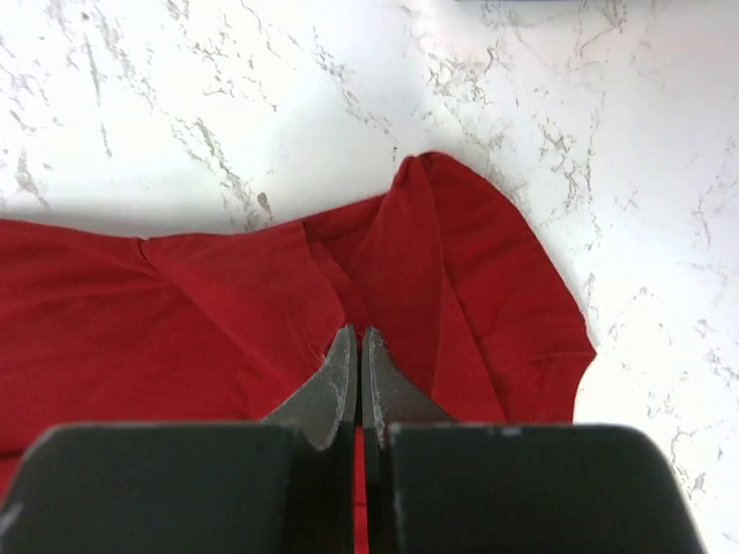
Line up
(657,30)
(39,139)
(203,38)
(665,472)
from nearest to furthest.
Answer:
1. (665,472)
2. (657,30)
3. (203,38)
4. (39,139)

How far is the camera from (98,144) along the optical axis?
0.321m

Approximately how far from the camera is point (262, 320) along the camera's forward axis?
27.0 centimetres

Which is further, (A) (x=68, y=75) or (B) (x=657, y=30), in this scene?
(A) (x=68, y=75)

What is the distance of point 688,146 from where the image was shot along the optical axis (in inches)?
10.30

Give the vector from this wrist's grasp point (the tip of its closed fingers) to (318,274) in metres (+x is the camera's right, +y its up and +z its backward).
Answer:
(-0.028, 0.023, -0.126)

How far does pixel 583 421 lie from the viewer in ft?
0.949

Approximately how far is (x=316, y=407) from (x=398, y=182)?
21.5cm

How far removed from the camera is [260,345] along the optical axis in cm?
27.2

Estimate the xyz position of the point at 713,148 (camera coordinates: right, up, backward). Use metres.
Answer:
(0.201, 0.076, -0.260)

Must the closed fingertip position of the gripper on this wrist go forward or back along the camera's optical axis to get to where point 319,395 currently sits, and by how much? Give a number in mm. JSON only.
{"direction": "back", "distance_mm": 58}

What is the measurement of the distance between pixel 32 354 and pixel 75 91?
0.647 ft

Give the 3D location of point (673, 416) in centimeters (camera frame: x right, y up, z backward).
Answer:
(19.2, -8.6, -28.0)

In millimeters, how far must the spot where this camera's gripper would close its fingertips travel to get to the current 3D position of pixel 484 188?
165

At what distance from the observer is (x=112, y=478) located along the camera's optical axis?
0.032 meters

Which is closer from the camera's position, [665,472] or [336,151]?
[665,472]

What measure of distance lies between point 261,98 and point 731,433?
36.6 centimetres

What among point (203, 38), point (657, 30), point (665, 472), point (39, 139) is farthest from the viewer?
point (39, 139)

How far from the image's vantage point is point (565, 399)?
0.283 m

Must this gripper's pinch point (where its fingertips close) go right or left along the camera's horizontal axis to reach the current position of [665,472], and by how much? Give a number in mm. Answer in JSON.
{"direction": "right", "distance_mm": 23}

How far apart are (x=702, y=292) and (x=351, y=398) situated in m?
0.273

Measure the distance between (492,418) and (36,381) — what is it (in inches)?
13.27

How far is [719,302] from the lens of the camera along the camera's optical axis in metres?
0.268

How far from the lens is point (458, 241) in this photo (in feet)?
0.932

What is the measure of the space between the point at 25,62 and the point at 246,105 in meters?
0.172

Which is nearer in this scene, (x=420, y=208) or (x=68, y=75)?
(x=420, y=208)

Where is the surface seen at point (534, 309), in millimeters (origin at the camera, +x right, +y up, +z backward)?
(104, -20, -280)
